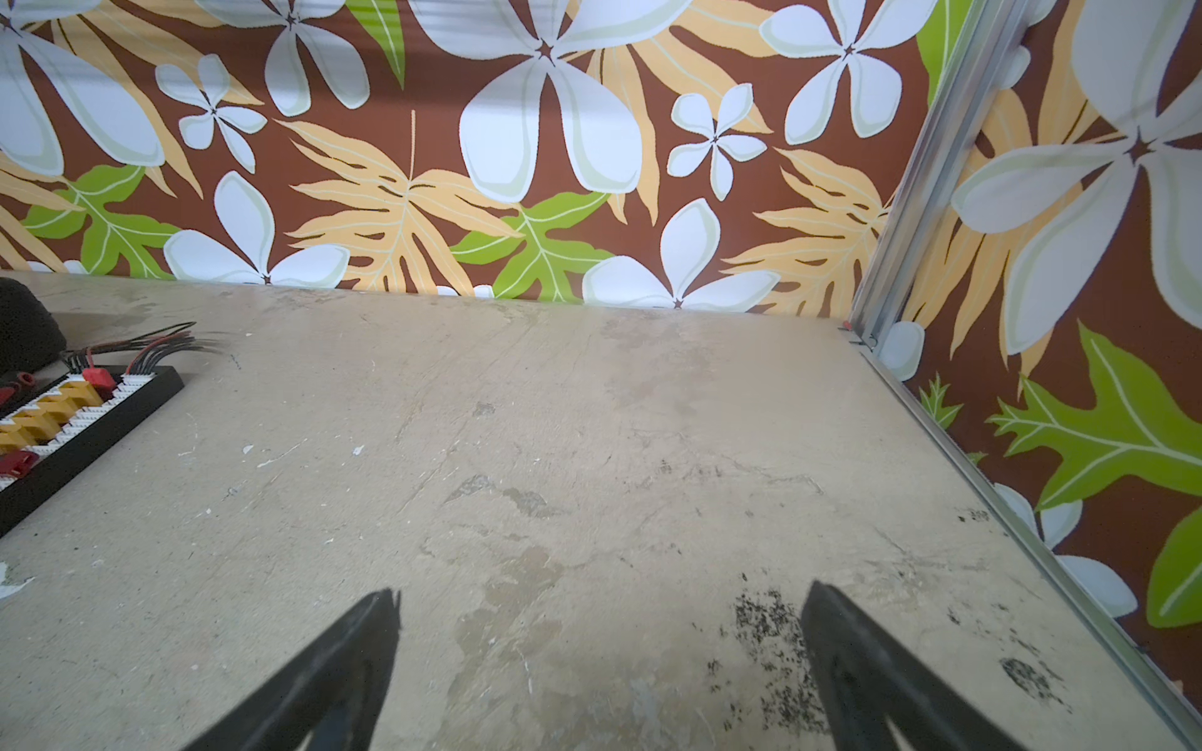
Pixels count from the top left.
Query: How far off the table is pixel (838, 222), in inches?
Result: 3.5 inches
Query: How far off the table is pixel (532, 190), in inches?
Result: 4.0 inches
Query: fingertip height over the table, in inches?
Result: 4.4 inches
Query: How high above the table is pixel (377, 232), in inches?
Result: 2.0 inches
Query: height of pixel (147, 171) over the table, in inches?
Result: 3.9 inches
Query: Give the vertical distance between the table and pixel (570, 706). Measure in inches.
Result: 0.0 inches
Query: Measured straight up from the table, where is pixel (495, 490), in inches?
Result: 0.0 inches
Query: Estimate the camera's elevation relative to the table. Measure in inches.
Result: 8.1 inches
